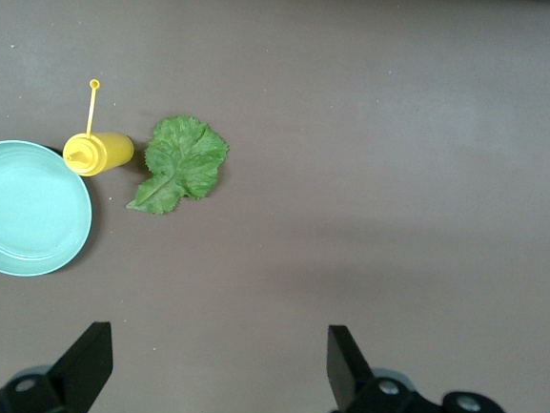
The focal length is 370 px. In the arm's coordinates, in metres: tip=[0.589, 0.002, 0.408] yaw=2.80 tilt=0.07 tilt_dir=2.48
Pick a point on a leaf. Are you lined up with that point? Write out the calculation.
Leaf: pixel (184, 154)
Spot straight below the gripper: (220, 202)
Offset right in the picture ≈ -0.050 m
Offset up in the picture ≈ 0.073 m
Picture right, in the arm's axes = (cos(yaw), sin(yaw)) = (cos(2.80), sin(2.80)) = (-0.942, 0.335)
Picture up, in the arm's axes = (-sin(yaw), cos(yaw)) = (-0.335, -0.942)
Move = offset right · picture right + offset up · picture up = -0.050 · (-0.942, 0.335) + 0.073 · (-0.335, -0.942) = (0.023, -0.086) m
Goal = tip + move = (0.589, 0.002) + (0.023, -0.086) = (0.612, -0.084) m
Length of the move = √(0.023² + (-0.086)²) = 0.089 m
Lined up (within 0.02 m)? 0.089 ≥ 0.02, so no
